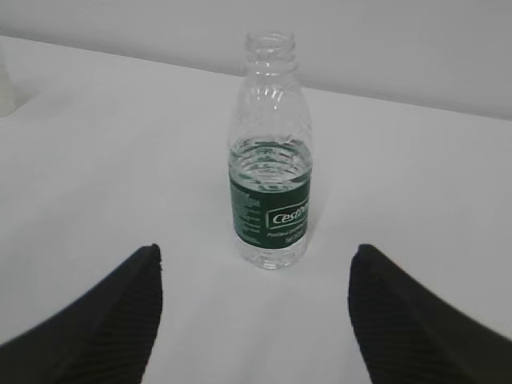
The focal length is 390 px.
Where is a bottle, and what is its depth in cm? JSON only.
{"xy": [270, 138], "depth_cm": 25.3}
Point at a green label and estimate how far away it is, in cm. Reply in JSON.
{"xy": [270, 219], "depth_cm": 27.4}
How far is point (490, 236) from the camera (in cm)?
33.5
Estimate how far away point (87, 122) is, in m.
0.504
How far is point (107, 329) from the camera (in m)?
0.079
